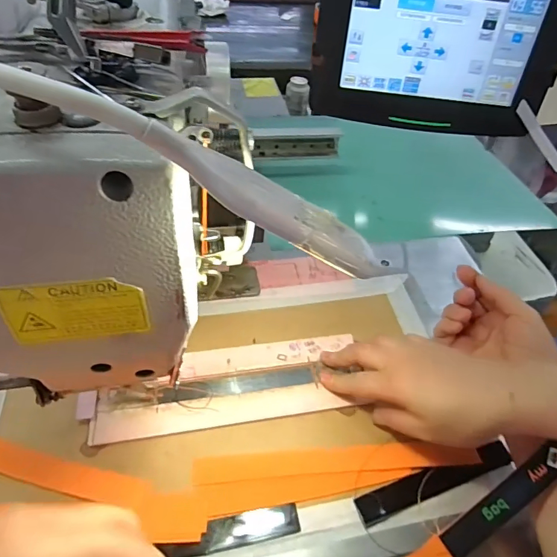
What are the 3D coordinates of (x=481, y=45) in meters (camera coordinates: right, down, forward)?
(0.170, -0.195, 0.339)

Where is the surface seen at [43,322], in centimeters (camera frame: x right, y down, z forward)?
(-10.8, 1.9, 20.4)

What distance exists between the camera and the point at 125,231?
0.18 m

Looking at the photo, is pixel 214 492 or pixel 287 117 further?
pixel 287 117

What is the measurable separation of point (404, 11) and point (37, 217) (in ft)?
1.04

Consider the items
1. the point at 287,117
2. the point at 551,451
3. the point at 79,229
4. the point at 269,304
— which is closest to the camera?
the point at 79,229

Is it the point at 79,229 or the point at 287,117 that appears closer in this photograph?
the point at 79,229

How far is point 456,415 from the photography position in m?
0.29

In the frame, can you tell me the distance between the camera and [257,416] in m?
0.37

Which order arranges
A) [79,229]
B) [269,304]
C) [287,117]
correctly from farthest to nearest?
[287,117] → [269,304] → [79,229]

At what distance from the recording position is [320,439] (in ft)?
1.18

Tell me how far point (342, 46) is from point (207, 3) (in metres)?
1.03

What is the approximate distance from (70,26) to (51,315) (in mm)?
130

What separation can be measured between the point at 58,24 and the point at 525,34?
0.34 m

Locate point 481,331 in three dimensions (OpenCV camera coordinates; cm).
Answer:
(18.3, 4.7, 38.5)

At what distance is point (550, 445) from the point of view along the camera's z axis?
0.979 feet

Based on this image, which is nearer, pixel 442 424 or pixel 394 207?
pixel 442 424

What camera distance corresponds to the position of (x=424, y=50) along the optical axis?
1.136 feet

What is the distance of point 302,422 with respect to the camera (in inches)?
14.52

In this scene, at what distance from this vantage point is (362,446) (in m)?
0.35

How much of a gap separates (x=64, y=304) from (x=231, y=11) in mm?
1279

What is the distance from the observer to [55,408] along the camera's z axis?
0.36 metres

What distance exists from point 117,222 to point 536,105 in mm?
368
